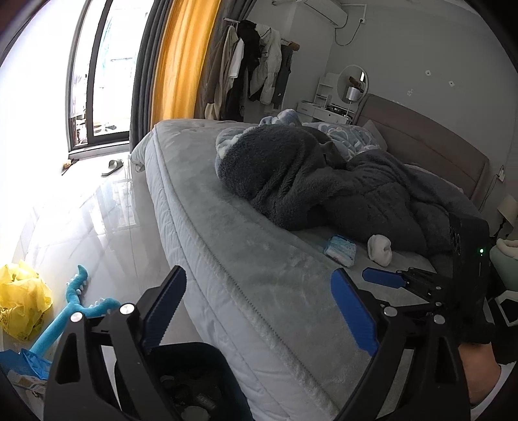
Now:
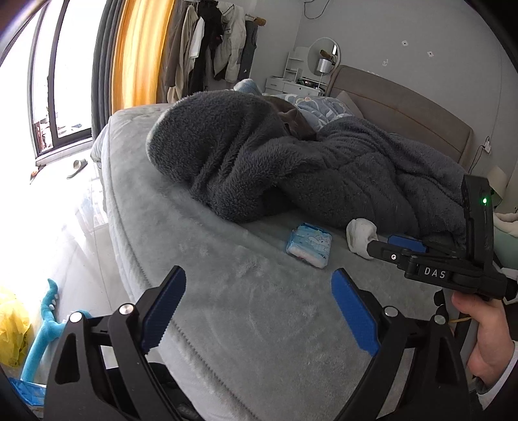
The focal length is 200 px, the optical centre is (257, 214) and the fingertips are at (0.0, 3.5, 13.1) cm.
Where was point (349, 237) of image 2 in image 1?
[369, 248]
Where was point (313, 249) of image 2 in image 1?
[344, 252]
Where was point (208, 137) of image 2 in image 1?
[273, 162]
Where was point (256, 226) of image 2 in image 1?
[301, 233]
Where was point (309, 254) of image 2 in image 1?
[341, 255]
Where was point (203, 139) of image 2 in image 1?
[269, 163]
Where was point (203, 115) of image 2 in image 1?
[270, 144]
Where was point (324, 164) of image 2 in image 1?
[355, 190]
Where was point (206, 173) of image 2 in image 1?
[268, 189]
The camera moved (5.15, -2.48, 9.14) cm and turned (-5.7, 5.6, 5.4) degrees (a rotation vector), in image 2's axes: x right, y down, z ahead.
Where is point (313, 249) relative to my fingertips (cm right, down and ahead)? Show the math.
Same point in image 1: (344, 252)
Lens distortion: too large to triangulate
Depth ≈ 25.8 cm
Right of the camera ≈ 7.5 cm
Down from the camera ≈ 4.6 cm
Offset = (right, down, depth) − fingertips = (7.5, 4.6, 25.8) − (0.0, 3.5, 13.1) = (7.5, 1.1, 12.7) cm
Between the fingers? no
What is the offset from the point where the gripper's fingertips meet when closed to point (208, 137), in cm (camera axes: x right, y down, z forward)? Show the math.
Same point in image 1: (273, 162)
Lens distortion: too large to triangulate
Depth ≈ 25.8 cm
Right of the camera ≈ -6.9 cm
Down from the camera ≈ -10.7 cm
Offset = (right, down, depth) − fingertips = (-6.9, -10.7, 25.8) − (0.0, 3.5, 13.1) = (-6.9, -14.2, 12.7) cm
Between the fingers? no
